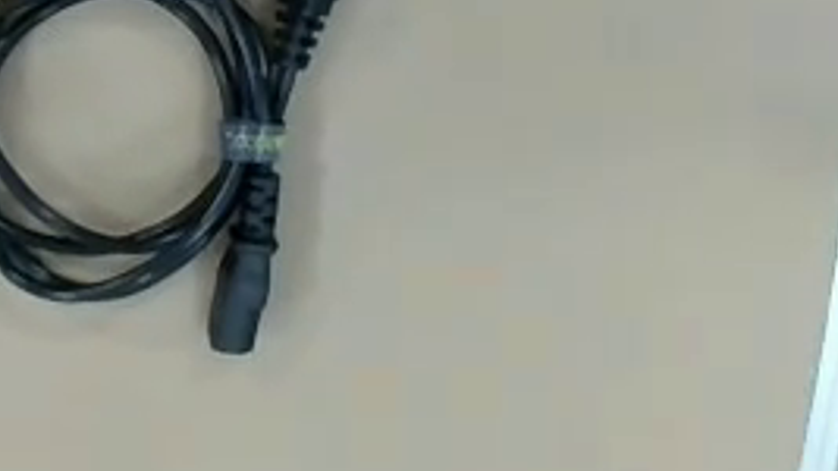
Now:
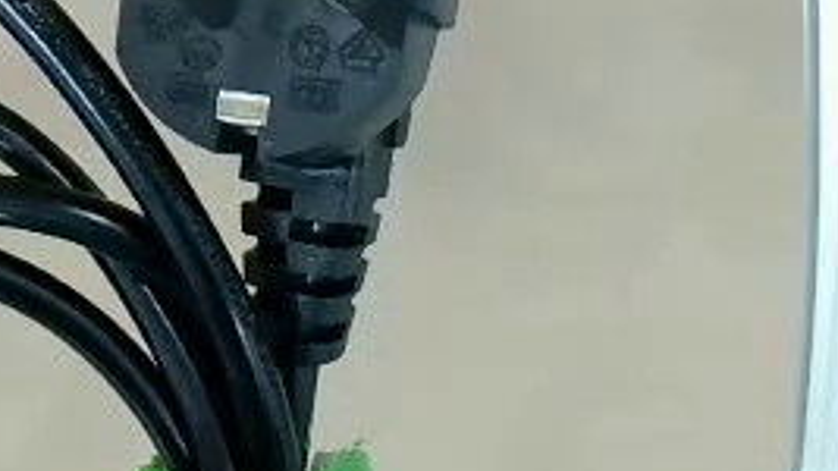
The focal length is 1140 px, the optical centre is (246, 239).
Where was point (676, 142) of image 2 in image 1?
[744, 193]
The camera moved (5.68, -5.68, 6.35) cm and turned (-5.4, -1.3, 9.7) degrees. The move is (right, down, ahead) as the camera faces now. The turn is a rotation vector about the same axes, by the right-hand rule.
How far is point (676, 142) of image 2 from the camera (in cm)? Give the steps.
Match in image 1: (744, 193)
Lens distortion: too large to triangulate
Estimated depth ≈ 32.4 cm
